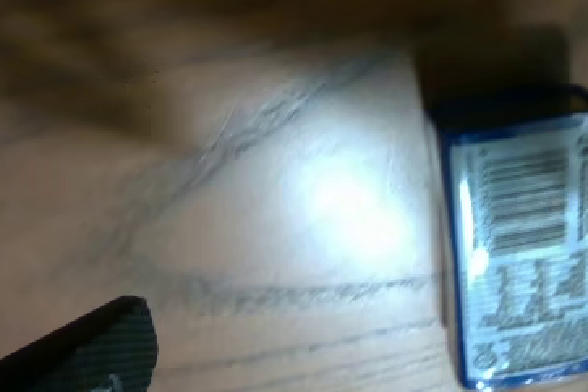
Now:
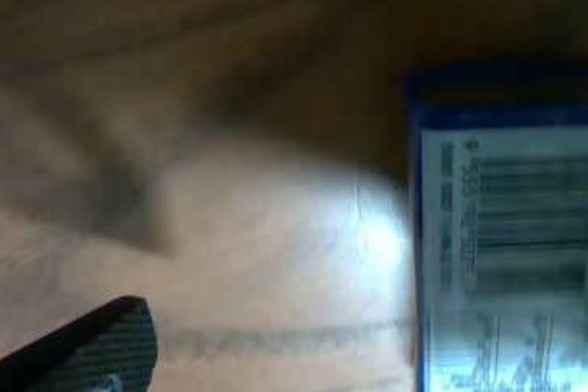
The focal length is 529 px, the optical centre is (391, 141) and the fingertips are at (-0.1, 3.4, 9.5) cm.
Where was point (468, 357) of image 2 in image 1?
[493, 299]
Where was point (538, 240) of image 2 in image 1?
[531, 210]
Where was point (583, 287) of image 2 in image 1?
[565, 239]
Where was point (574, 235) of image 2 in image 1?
[554, 203]
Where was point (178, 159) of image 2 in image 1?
[252, 144]
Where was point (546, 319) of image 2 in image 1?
[543, 265]
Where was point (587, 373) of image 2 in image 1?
[574, 298]
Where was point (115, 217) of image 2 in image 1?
[189, 193]
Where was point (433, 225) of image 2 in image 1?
[465, 208]
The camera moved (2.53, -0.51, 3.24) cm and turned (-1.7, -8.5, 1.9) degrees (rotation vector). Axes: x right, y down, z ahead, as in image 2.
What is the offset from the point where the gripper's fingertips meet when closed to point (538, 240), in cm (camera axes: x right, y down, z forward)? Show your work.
In image 1: (531, 210)
Lens distortion: small
Without the rotation = (531, 210) rotated by (1.7, 8.5, -1.9) degrees = (621, 191)
Parallax in x = 621 - 538 = 83 px
Pixels from centre = 621 - 391 = 230 px
Depth = (focal length · move right - pixels from centre · move ahead) / parallax = (529 · 2.53 - 230 · 3.24) / 83 = (1338.37 - 745.2) / 83 = 593.17 / 83 = 7.1 cm
Right of the camera = (x - centre x) · depth / focal length = (538 - 391) · 7.1 / 529 = 2.0 cm
Down from the camera = (y - centre y) · depth / focal length = (240 - 141) · 7.1 / 529 = 1.3 cm
Offset = (right, down, depth) - fingertips = (2.0, 1.3, 7.1) - (-0.1, 3.4, 9.5) = (2.1, -2.1, -2.4) cm
Between the fingers? no
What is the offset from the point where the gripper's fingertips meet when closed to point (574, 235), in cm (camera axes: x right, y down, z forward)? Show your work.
In image 1: (554, 203)
Lens distortion: small
Without the rotation = (554, 203) rotated by (1.7, 8.5, -1.9) degrees = (646, 183)
Parallax in x = 646 - 574 = 72 px
Pixels from centre = 646 - 391 = 255 px
Depth = (focal length · move right - pixels from centre · move ahead) / parallax = (529 · 2.53 - 255 · 3.24) / 72 = (1338.37 - 826.2) / 72 = 512.17 / 72 = 7.1 cm
Right of the camera = (x - centre x) · depth / focal length = (574 - 391) · 7.1 / 529 = 2.5 cm
Down from the camera = (y - centre y) · depth / focal length = (235 - 141) · 7.1 / 529 = 1.3 cm
Offset = (right, down, depth) - fingertips = (2.5, 1.3, 7.1) - (-0.1, 3.4, 9.5) = (2.6, -2.1, -2.4) cm
Between the fingers? no
